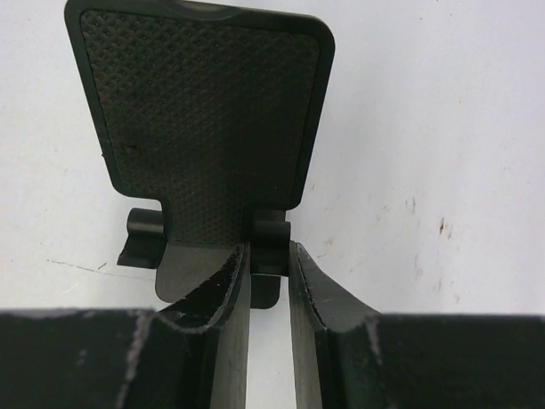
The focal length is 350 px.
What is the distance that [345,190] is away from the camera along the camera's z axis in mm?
210

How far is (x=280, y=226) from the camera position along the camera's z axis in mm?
143

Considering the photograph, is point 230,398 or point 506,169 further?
point 506,169

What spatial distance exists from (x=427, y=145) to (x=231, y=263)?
0.524ft

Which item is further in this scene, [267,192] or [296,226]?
[296,226]

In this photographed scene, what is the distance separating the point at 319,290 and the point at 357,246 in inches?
4.79

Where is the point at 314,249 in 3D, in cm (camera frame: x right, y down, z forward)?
(2.5, 2.7, 20.6)

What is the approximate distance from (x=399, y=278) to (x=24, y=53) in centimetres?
25.9

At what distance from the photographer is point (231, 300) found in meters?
0.086

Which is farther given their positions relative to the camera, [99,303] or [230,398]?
[99,303]

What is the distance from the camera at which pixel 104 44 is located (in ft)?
0.298

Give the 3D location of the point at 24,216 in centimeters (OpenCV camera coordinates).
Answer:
(-14.1, 0.7, 19.6)

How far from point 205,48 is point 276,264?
0.082 m

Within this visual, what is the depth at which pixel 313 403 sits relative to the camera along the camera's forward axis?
0.062 metres

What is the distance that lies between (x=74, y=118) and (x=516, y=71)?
27.8 centimetres

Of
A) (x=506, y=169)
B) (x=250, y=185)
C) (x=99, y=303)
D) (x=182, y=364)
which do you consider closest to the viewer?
(x=182, y=364)

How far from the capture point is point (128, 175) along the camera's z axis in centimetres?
12.0

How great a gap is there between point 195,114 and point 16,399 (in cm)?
8.6

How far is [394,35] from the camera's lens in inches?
8.73

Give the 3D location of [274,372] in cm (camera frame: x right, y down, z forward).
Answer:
(0.1, 9.6, 19.8)

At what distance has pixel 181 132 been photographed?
0.108m

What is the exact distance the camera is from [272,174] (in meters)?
0.118

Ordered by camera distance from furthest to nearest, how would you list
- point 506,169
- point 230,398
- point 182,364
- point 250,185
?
point 506,169, point 250,185, point 230,398, point 182,364
